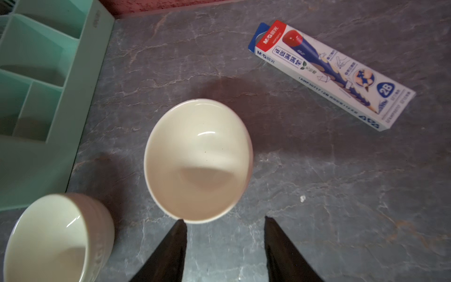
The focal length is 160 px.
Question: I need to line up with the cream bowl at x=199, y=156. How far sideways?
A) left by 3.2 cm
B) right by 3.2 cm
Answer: A) left by 3.2 cm

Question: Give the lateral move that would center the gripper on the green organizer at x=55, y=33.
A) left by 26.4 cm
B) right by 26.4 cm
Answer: A) left by 26.4 cm

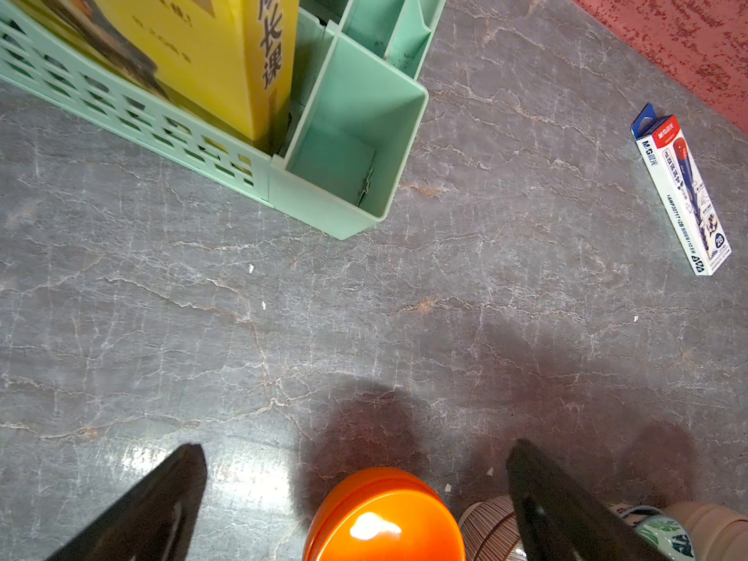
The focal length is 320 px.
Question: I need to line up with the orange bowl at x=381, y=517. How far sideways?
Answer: right by 2.0 cm

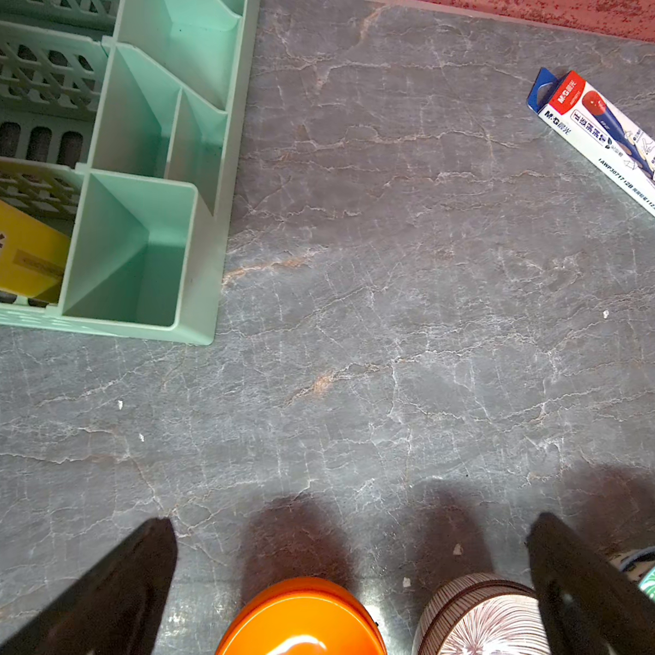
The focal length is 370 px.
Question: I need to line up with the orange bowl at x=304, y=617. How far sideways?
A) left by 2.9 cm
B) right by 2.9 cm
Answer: A) left by 2.9 cm

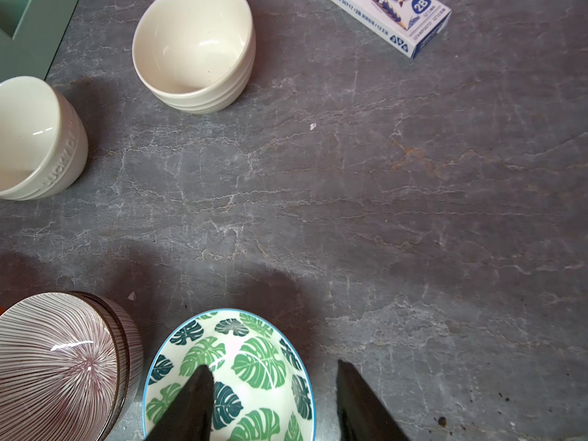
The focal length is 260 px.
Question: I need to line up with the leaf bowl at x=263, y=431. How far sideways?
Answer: left by 0.6 cm

